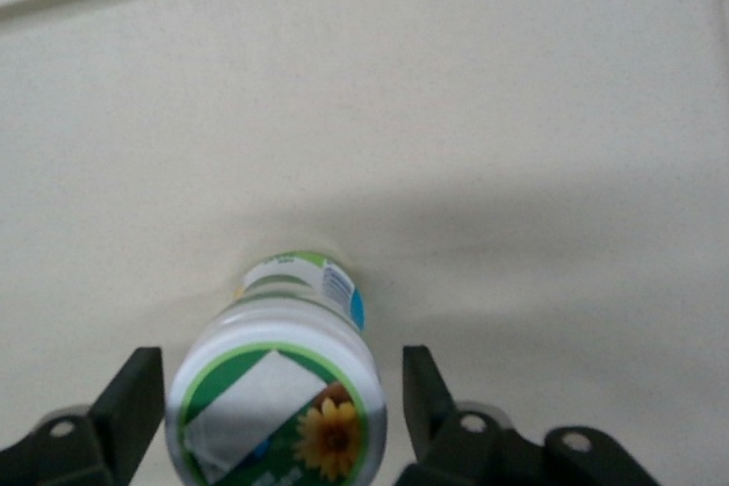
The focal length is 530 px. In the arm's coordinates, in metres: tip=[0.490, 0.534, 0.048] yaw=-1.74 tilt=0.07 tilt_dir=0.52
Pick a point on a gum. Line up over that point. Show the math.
Gum: at (278, 405)
Going straight down, the gripper lands at: (284, 359)
Error right in the picture: about 0.002 m
Error up in the picture: about -0.001 m
Picture right, in the arm's axes = (cos(yaw), sin(yaw)) = (cos(-1.74), sin(-1.74)) = (-0.168, -0.986)
Picture up, in the arm's axes = (-sin(yaw), cos(yaw)) = (0.986, -0.168)
Move = error right * picture right + error up * picture up = 0.002 * (-0.168, -0.986) + (-0.001) * (0.986, -0.168) = (-0.001, -0.002) m
New position = tip + move = (0.490, 0.534) + (-0.001, -0.002) = (0.489, 0.532) m
Length of the move = sqrt((-0.001)^2 + (-0.002)^2) = 0.002 m
Lined up before the move (within 0.02 m)? 0.002 < 0.02, so yes
